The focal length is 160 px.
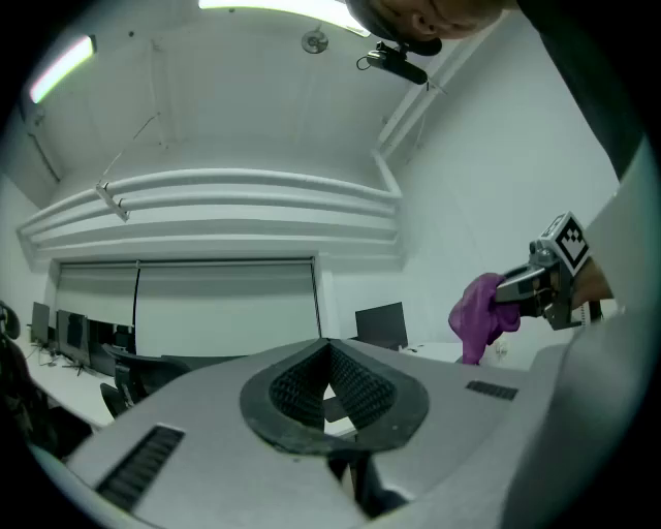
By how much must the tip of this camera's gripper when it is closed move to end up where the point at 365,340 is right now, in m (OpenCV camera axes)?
(0.249, 0.495, 0.913)

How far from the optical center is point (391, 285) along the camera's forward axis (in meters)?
1.603

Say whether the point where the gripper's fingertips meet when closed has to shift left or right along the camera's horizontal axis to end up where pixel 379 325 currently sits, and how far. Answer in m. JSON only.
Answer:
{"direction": "right", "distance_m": 0.389}

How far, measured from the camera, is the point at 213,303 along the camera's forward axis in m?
1.131

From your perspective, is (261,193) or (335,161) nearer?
(261,193)

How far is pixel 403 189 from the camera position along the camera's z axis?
1766 mm

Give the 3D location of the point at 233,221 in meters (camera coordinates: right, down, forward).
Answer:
(-0.783, -0.345, 1.146)

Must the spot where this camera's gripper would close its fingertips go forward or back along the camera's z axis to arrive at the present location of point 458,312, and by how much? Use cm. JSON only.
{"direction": "forward", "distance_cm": 12.3}

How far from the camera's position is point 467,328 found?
0.203 m

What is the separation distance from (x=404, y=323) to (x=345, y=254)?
88.1cm

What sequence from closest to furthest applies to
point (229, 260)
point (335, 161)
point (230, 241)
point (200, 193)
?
point (200, 193) < point (230, 241) < point (229, 260) < point (335, 161)

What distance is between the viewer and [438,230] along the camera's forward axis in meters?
1.386

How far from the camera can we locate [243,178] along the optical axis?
794 mm

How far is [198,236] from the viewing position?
3.535ft

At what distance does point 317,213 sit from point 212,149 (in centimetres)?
157.5

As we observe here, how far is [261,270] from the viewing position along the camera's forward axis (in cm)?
138.1

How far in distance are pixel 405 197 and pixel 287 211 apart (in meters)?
1.429

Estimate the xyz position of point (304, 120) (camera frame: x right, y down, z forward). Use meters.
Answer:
(-0.295, -1.711, 1.459)

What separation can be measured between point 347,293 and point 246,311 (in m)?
0.903

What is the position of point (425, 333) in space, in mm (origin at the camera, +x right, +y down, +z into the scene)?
(1036, 755, 1440)

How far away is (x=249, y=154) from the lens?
151.1 centimetres

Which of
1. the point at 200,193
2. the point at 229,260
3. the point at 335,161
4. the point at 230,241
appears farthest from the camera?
the point at 335,161

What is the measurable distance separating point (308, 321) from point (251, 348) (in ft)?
1.783

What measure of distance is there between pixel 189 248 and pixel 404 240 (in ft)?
7.116

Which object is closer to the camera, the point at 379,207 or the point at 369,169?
the point at 379,207

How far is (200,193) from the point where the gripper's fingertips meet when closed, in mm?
1251

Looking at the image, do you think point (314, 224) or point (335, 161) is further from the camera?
point (335, 161)
